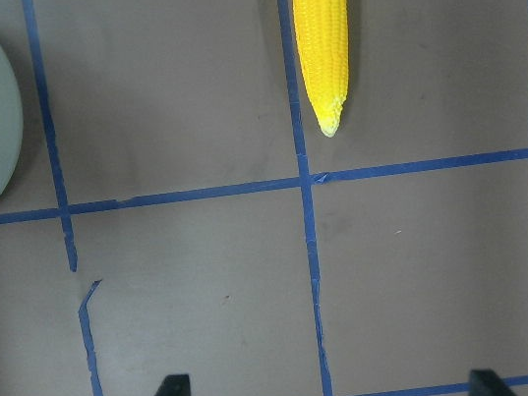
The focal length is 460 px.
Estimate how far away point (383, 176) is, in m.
0.46
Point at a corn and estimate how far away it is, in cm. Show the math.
Position in the image: (321, 16)
Edges: (300, 59), (347, 56)
Apparent size = sqrt((347 - 300)^2 + (59 - 56)^2) = 47 px
Physical size: about 4.2 cm
Distance from the camera = focal length * physical size / apparent size = 460 * 4.2 / 47 = 41.1 cm
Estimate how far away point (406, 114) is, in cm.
44.8
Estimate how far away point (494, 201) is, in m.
0.46
